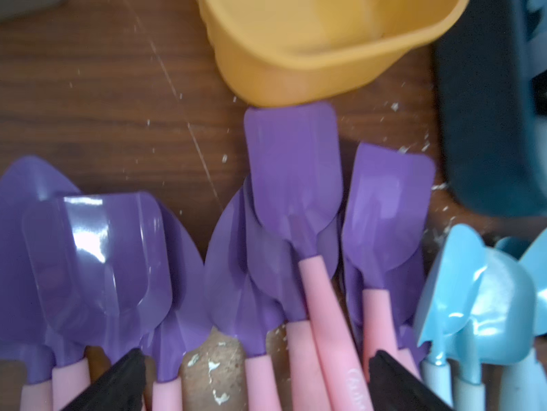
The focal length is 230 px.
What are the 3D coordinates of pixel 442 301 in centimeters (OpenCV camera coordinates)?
(12.3, 6.6, 17.8)

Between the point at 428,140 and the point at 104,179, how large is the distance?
272 mm

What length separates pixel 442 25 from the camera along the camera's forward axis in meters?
0.15

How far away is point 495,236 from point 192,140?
0.28 metres

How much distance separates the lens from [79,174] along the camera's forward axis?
14.8 centimetres

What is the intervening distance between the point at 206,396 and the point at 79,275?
0.12 meters

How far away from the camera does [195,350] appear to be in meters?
0.16

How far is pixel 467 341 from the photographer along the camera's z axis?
7.40 inches

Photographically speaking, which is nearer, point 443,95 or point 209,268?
point 209,268

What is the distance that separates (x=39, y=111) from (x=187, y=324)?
0.17 meters

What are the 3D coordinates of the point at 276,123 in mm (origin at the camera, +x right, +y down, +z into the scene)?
(1, -54, 167)

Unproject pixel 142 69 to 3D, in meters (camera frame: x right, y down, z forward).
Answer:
(-0.098, -0.094, 0.165)

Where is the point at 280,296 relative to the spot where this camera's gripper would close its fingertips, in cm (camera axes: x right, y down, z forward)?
(1.3, 0.6, 6.9)

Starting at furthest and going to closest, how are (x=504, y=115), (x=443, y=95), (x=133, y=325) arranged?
1. (x=443, y=95)
2. (x=504, y=115)
3. (x=133, y=325)

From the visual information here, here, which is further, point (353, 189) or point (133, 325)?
point (353, 189)

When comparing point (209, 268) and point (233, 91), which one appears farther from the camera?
point (233, 91)

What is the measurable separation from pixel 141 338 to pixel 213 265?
6.7 cm

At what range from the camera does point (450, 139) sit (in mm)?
215

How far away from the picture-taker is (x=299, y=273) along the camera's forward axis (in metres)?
0.17

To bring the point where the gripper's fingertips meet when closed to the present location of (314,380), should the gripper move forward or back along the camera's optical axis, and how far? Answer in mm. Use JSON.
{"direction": "forward", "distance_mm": 45}

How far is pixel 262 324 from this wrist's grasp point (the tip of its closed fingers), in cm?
7.0

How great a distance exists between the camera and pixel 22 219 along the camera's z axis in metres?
0.11

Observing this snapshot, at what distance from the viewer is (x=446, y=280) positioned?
17.6 centimetres

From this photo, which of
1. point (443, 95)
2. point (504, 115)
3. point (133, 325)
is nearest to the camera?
point (133, 325)

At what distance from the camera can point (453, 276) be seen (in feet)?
0.58

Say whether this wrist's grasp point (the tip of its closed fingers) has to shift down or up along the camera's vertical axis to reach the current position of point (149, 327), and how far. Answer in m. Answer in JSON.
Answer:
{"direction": "down", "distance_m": 0.023}

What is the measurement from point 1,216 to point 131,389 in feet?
0.38
